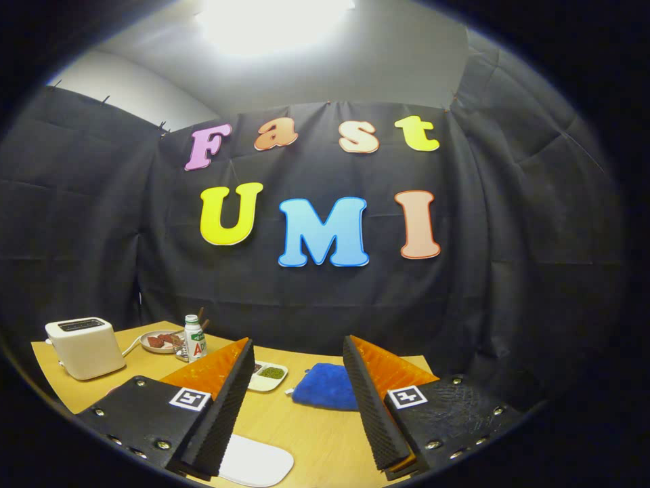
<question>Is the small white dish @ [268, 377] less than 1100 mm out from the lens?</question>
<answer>Yes</answer>
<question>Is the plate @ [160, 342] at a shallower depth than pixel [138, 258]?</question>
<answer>Yes</answer>
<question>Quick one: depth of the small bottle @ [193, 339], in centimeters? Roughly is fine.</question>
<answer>~47 cm</answer>
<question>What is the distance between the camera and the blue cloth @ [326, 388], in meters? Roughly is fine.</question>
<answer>~0.40 m</answer>
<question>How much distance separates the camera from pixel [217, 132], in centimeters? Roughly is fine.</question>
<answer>~101 cm</answer>
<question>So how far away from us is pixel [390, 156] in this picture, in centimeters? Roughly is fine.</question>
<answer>~86 cm</answer>
